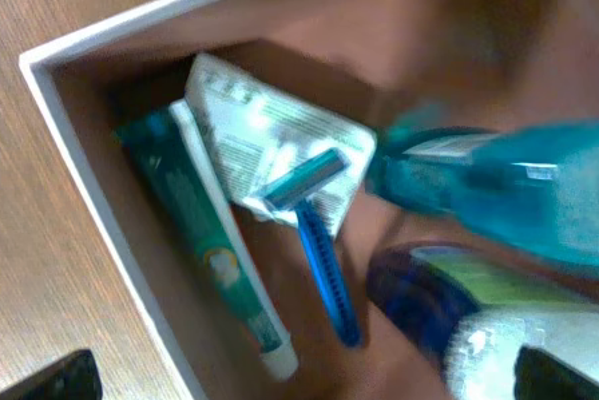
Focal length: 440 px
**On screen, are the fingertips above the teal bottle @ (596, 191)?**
no

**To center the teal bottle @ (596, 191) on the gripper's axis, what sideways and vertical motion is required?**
right by 2.7 in; up by 1.4 in

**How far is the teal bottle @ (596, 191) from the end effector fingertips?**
3.1 in

